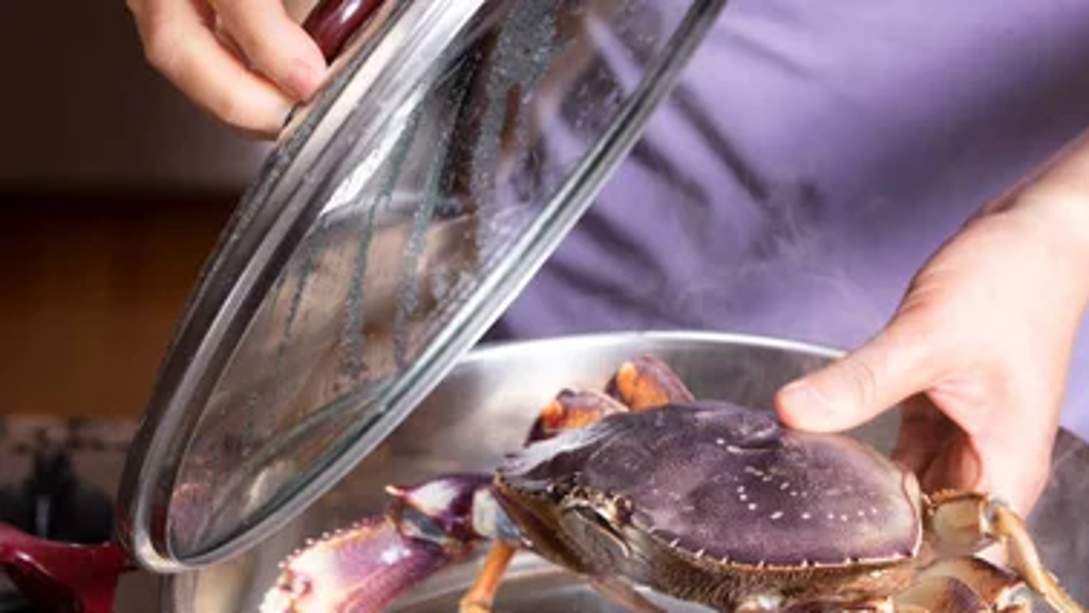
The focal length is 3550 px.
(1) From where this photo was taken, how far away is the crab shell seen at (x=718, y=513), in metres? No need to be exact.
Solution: 1.11
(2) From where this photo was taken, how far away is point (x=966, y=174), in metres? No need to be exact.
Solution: 1.52
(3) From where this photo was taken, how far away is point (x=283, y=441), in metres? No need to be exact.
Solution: 1.09
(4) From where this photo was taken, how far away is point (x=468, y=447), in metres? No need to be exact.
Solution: 1.28
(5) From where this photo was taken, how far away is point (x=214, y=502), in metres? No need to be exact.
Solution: 1.06
